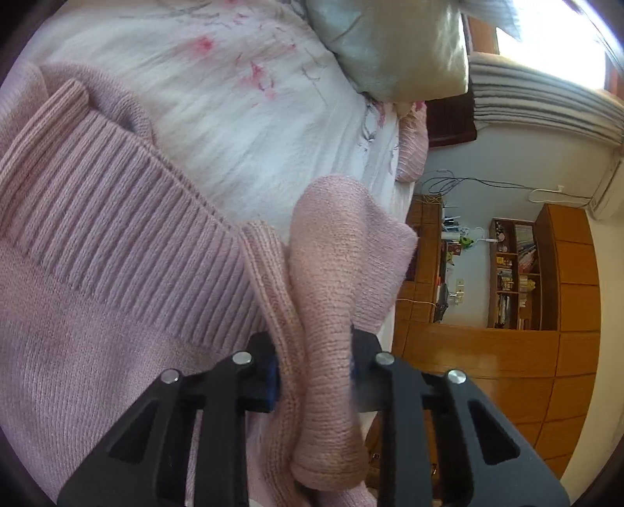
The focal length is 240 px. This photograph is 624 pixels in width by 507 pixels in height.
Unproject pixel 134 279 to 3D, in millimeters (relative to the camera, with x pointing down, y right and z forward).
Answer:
(13, -97, 102)

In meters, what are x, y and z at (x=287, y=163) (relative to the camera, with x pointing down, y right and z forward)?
(-0.093, -0.026, 0.227)

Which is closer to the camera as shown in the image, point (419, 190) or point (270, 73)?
point (270, 73)

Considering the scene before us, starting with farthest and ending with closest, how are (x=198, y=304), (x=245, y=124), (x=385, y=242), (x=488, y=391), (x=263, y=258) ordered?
(x=488, y=391)
(x=245, y=124)
(x=385, y=242)
(x=198, y=304)
(x=263, y=258)

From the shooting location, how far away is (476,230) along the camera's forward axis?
7.320ft

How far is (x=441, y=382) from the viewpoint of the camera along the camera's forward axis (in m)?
0.067

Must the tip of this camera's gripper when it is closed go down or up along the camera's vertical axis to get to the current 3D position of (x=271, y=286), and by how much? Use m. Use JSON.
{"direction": "up", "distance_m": 0.022}

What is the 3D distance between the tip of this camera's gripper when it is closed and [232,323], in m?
0.055

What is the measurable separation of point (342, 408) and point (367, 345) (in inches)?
1.14

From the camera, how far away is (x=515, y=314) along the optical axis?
5.394 ft

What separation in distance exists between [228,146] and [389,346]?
2.754 feet

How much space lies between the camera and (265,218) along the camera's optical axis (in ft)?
0.661

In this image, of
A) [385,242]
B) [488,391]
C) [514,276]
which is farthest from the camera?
[514,276]

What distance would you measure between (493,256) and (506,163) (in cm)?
101.8

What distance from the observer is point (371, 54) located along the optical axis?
0.309m

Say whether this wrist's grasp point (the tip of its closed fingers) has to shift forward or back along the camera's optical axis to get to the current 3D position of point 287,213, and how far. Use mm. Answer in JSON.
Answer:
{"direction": "forward", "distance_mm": 93}

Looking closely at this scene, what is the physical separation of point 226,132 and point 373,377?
18.8cm

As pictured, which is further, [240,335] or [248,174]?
[248,174]

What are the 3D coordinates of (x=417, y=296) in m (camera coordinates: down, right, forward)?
(0.326, 0.839, 1.797)

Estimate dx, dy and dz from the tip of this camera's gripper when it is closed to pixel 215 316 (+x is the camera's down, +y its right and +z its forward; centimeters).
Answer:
(0.3, -6.0, 0.6)

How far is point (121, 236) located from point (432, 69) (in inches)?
23.13

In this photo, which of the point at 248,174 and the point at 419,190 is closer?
the point at 248,174

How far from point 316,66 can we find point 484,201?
236.5cm

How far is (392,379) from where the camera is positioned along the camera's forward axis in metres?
0.069

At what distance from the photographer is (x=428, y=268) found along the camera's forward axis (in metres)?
1.863

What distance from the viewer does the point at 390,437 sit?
4.7 centimetres

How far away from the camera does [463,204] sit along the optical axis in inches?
81.14
